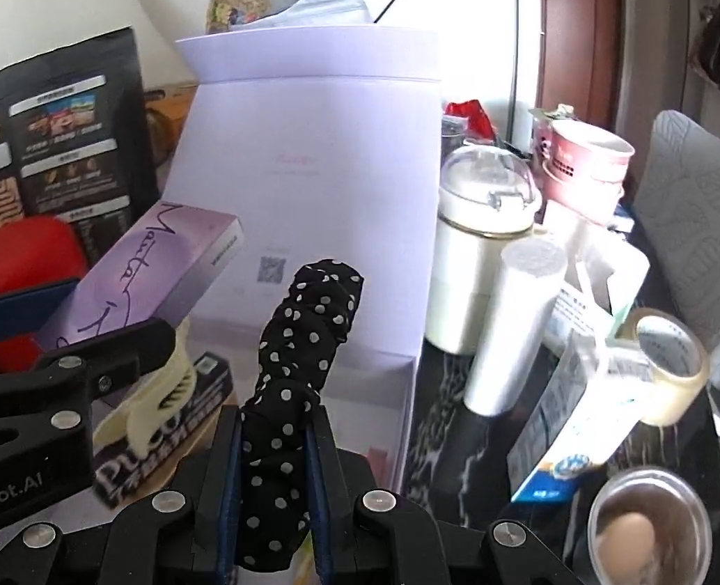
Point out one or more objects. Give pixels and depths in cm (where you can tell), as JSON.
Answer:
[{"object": "carton", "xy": [582, 408], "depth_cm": 19.6}, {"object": "tape roll", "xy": [666, 366]}, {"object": "egg", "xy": [645, 547]}, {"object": "white jar", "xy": [484, 262], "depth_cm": 30.0}]

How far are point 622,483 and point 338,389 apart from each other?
215 mm

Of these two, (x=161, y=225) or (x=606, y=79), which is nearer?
(x=161, y=225)

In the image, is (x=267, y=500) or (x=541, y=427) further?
(x=541, y=427)

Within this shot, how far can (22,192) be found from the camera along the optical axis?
0.262m

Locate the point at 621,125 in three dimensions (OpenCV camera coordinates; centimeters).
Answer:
(218.1, -131.4, 281.5)

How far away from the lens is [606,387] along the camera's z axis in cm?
18.6

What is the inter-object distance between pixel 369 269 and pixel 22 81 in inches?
12.35

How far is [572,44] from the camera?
2831 millimetres

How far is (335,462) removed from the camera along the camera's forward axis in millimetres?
89

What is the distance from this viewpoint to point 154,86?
46.0 centimetres

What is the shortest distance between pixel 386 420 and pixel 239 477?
0.741 feet

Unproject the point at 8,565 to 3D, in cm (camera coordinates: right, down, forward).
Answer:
(-5.4, 4.5, 4.1)

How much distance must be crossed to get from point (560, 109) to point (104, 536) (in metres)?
0.740

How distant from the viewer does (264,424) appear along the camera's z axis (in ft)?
0.341

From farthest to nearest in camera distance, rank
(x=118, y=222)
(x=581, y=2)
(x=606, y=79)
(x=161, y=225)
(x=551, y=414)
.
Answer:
1. (x=606, y=79)
2. (x=581, y=2)
3. (x=118, y=222)
4. (x=551, y=414)
5. (x=161, y=225)

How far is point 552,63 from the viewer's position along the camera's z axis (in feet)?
9.810

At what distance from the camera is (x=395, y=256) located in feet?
0.969
